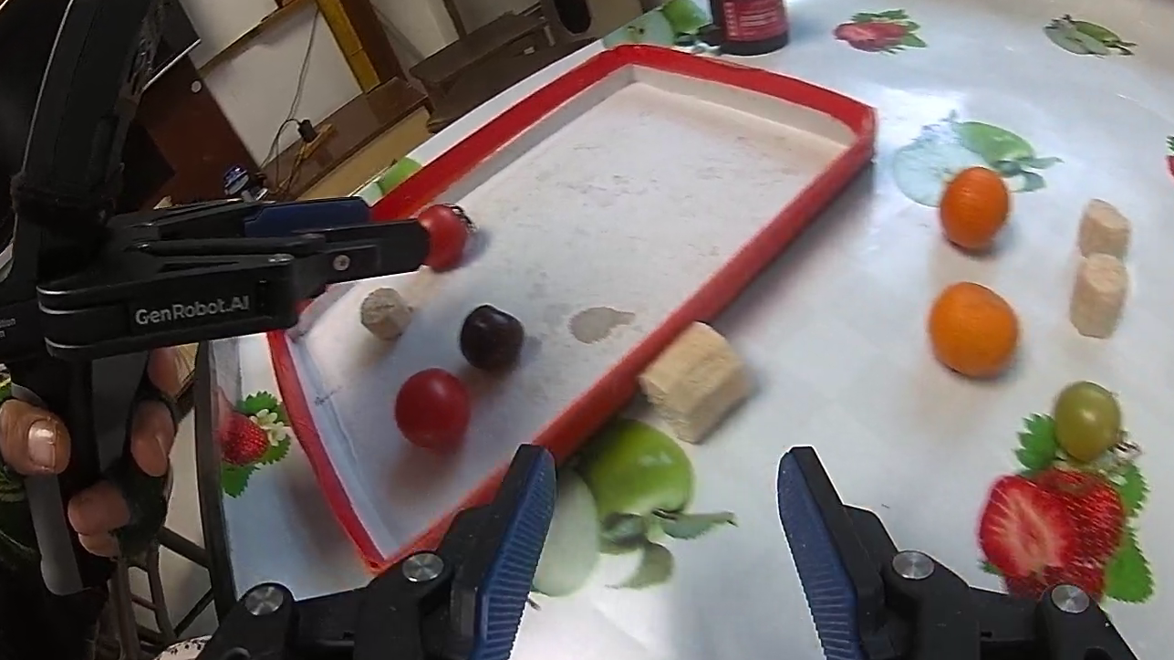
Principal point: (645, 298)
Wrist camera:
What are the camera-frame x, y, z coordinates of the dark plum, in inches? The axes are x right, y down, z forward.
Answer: -2.8, 0.4, 8.9
